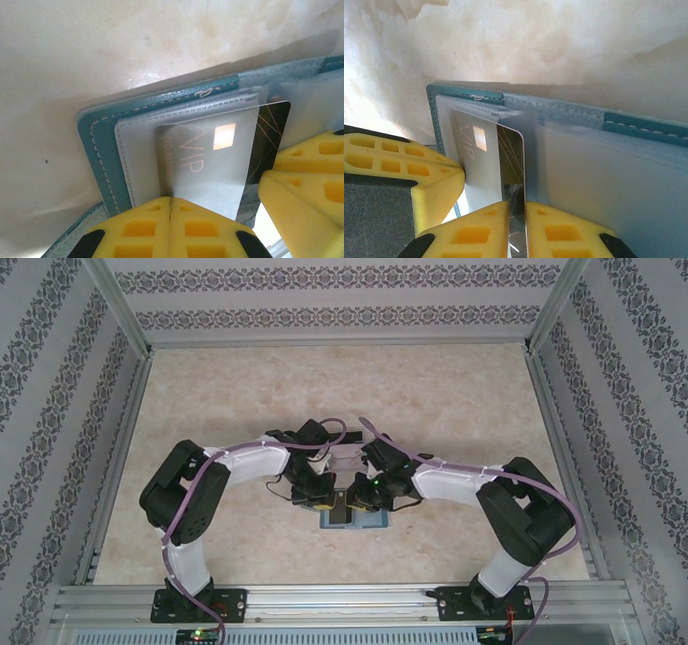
> which one closer to camera, the dark credit card at pixel (511, 161) or the point at (611, 77)?
point at (611, 77)
> I'd like the distance from the camera to the point at (378, 243). Give it in cm. Just the number.
8.6
> Hey, which is nearer the camera, the point at (491, 87) or the teal card holder at pixel (645, 126)?
teal card holder at pixel (645, 126)
> How far would I have to move to get from the dark credit card at pixel (511, 161) to the teal card holder at pixel (645, 126) in a straight line, in cm? Just the number.
5.3
